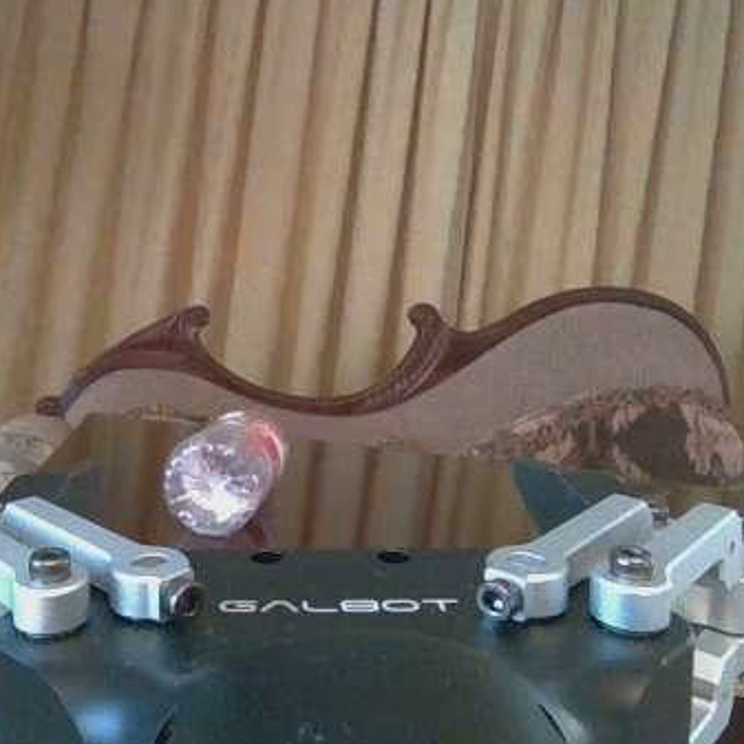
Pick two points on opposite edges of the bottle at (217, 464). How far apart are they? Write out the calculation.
Real size ~ 6.4 cm
Edge pixels: (190, 437), (259, 505)
Size in the image = sqrt((259 - 190)**2 + (505 - 437)**2) = 97 px
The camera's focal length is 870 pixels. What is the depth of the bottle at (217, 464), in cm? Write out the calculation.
Depth = focal length * real size / size in the image = 870 * 6.4 / 97 = 57.4 cm
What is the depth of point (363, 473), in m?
0.792
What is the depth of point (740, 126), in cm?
277.7
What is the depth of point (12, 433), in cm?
173.1
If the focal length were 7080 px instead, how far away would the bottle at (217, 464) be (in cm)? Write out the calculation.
Depth = focal length * real size / size in the image = 7080 * 6.4 / 97 = 467.1 cm
